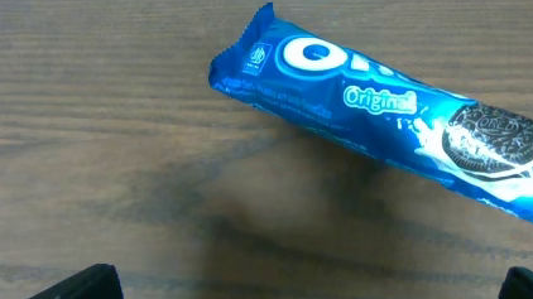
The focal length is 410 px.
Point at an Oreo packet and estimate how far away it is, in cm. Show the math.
Location: (512, 162)
Endpoints: (405, 168), (439, 90)
Size in the image = sqrt((439 - 405)^2 + (168 - 90)^2) = 85 px
True size ≈ 3.7 cm
Distance = focal length * true size / size in the image = 410 * 3.7 / 85 = 17.8 cm
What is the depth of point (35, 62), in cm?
23.5
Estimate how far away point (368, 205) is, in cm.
20.2
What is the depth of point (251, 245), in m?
0.196
